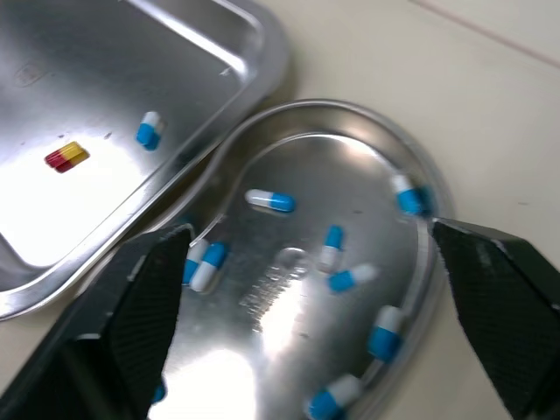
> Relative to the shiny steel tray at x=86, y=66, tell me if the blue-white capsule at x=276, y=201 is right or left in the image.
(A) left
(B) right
(B)
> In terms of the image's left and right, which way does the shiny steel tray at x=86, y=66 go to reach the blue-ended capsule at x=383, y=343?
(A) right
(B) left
(A)
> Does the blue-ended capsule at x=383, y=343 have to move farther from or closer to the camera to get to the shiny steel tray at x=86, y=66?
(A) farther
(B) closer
(A)
